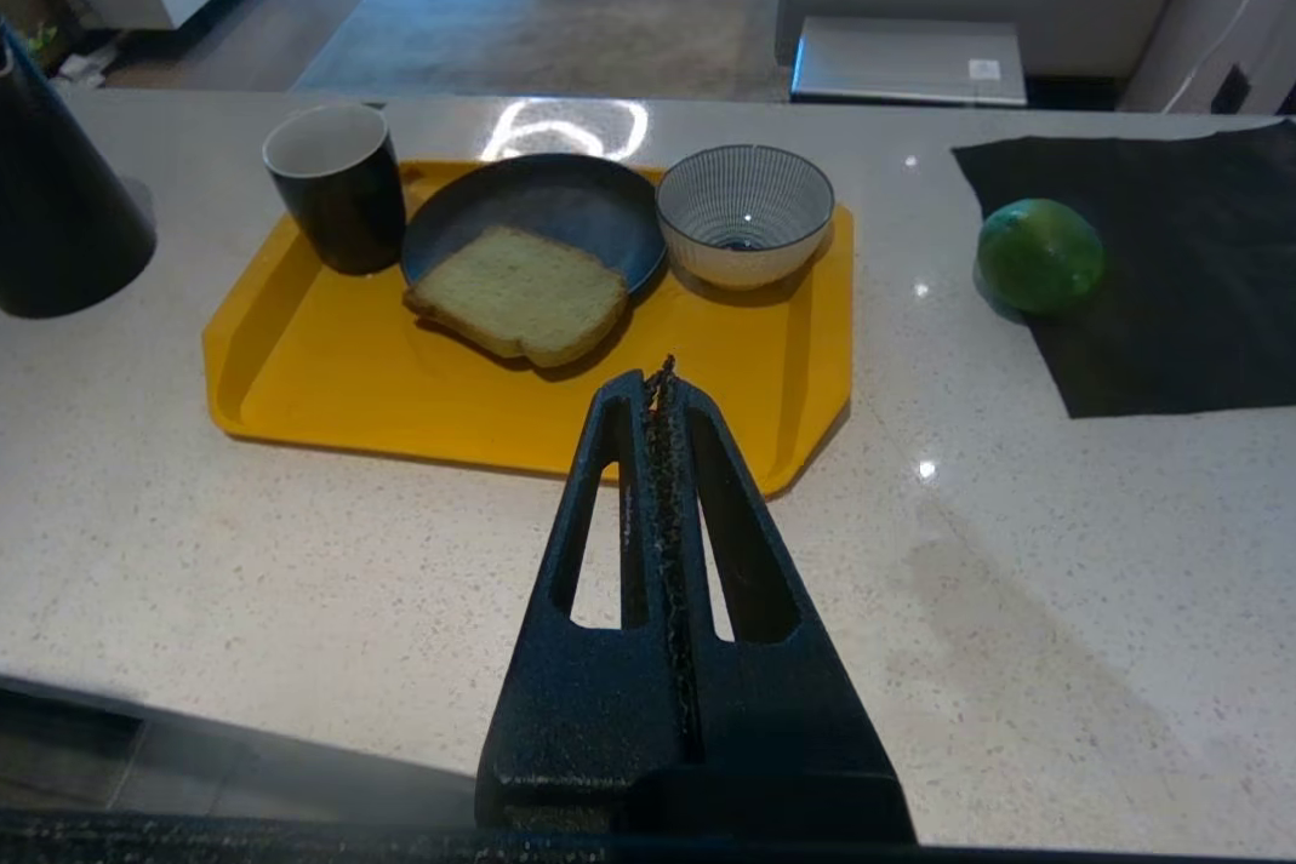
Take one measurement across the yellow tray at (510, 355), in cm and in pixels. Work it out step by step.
Real size ≈ 42.5 cm
Endpoints: (205, 361), (850, 350)
Size in pixels = √((850 − 205)² + (361 − 350)²) = 645 px
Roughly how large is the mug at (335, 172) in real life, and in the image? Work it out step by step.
Real size ≈ 12.3 cm
Endpoints: (314, 109), (368, 272)
Size in pixels = √((368 − 314)² + (272 − 109)²) = 172 px
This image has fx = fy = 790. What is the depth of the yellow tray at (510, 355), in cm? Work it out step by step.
Distance = focal length × real size ÷ size in pixels = 790 × 42.5 ÷ 645 = 52.1 cm
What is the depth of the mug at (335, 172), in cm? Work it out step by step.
Distance = focal length × real size ÷ size in pixels = 790 × 12.3 ÷ 172 = 56.5 cm
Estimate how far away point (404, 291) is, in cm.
59.2
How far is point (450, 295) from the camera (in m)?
0.536
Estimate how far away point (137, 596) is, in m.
0.457
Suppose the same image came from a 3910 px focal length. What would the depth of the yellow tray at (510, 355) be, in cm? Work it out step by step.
Distance = focal length × real size ÷ size in pixels = 3910 × 42.5 ÷ 645 = 257.6 cm
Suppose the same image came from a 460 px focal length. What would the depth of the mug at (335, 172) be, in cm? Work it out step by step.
Distance = focal length × real size ÷ size in pixels = 460 × 12.3 ÷ 172 = 32.9 cm
